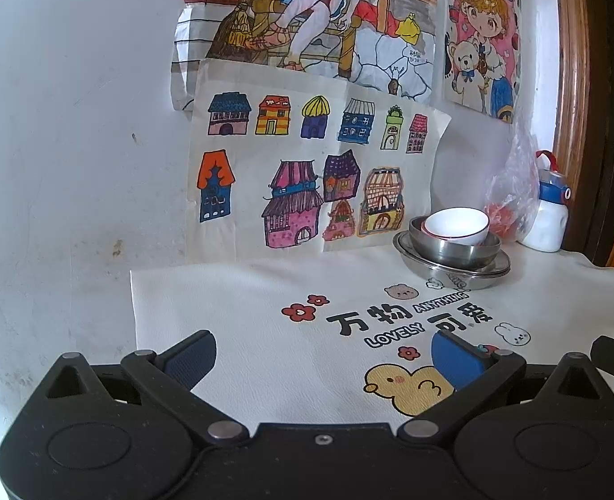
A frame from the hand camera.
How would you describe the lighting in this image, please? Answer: Fairly bright and even
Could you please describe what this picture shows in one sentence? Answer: A black gripper with blue pads faces a table with a white cloth printed with cartoons, where bowls and a bottle stand near a wall hung with colourful drawings.
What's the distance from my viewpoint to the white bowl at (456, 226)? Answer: about 39.8cm
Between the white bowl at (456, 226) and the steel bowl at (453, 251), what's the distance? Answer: about 5.4cm
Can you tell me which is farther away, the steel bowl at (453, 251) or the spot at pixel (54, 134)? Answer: the steel bowl at (453, 251)
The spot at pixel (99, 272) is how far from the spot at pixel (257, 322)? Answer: about 19.9cm
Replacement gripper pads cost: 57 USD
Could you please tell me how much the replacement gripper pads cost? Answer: 57 USD
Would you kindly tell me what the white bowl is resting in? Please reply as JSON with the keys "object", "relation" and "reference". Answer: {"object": "white bowl", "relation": "in", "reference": "metal bowl"}
